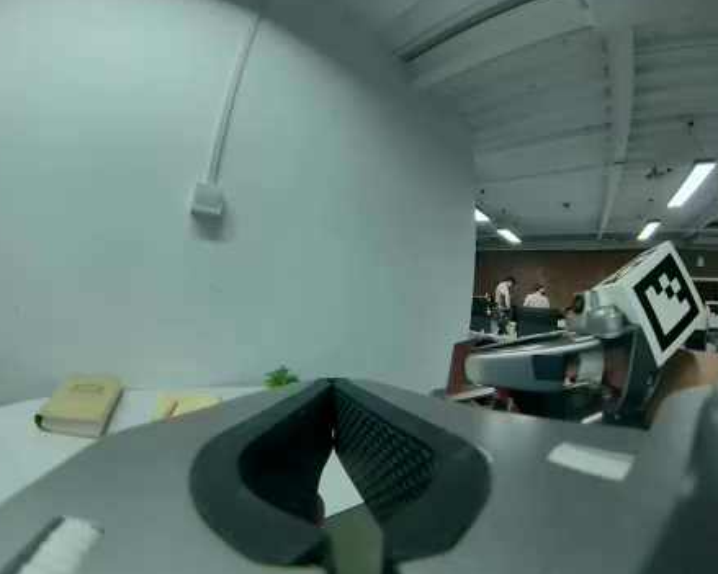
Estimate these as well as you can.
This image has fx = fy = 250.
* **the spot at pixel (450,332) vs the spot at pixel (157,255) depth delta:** 125.5cm
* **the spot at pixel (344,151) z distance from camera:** 97.4cm
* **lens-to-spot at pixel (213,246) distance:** 66.5cm
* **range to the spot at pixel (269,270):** 80.4cm
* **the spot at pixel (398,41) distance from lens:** 112.3cm
